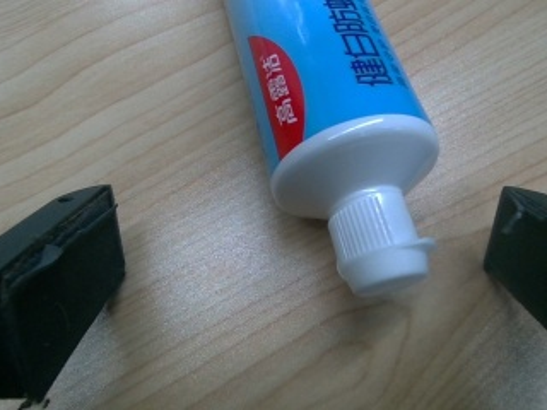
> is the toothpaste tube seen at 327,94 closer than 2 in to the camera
No
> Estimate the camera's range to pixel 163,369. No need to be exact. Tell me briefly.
Its depth is about 3 in.
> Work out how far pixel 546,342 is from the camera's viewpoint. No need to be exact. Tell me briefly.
3 in, roughly.
